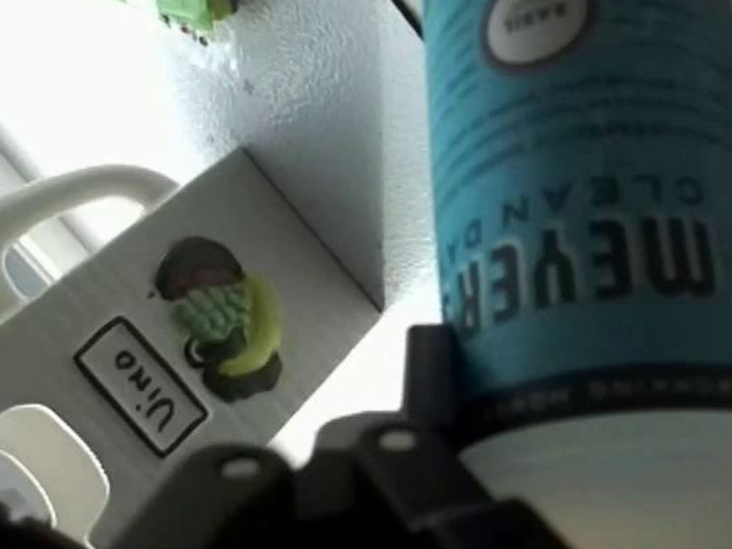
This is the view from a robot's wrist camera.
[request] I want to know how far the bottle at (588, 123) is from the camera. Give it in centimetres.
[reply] About 14.7 cm
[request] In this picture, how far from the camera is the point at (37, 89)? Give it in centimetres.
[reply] About 55.5 cm
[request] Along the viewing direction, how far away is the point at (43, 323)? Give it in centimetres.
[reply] About 39.8 cm
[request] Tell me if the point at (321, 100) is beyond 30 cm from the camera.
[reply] Yep
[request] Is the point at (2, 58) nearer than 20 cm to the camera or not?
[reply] Nope
